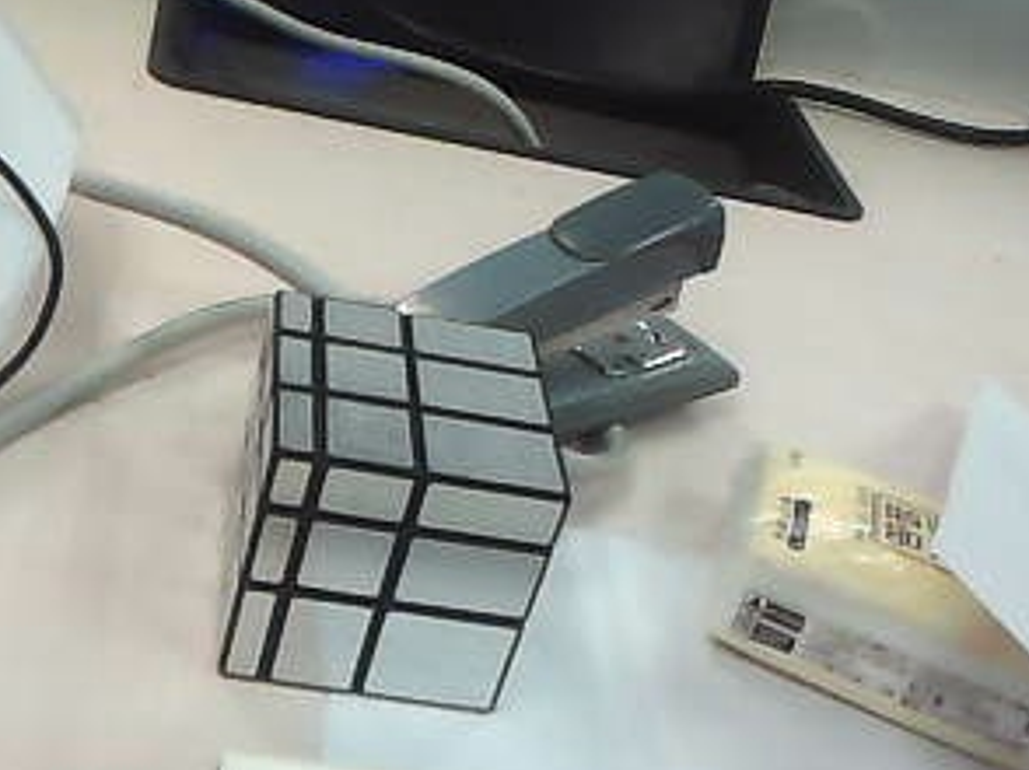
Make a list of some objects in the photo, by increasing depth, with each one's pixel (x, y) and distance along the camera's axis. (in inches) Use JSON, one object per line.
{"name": "silver mirror cube", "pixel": [400, 516], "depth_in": 11.7}
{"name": "gray stapler", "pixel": [593, 288], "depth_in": 15.3}

